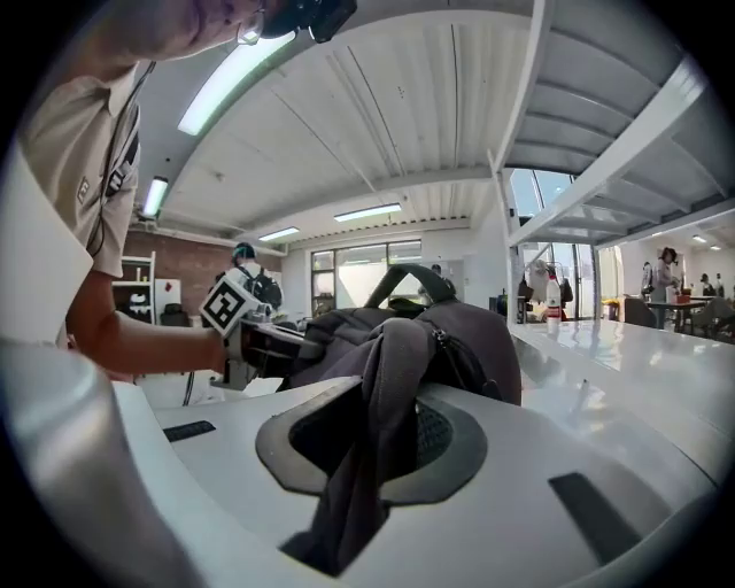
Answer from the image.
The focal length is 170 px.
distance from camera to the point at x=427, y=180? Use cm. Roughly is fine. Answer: Maybe 213 centimetres.
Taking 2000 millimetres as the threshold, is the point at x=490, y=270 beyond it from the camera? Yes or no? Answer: Yes
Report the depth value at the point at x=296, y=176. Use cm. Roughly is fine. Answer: It's 216 centimetres away.
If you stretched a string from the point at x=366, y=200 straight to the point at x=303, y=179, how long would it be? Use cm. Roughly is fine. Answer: Best guess: 122 centimetres.
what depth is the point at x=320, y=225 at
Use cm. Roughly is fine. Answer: 419 centimetres from the camera.
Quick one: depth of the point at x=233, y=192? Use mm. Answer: 2220 millimetres.
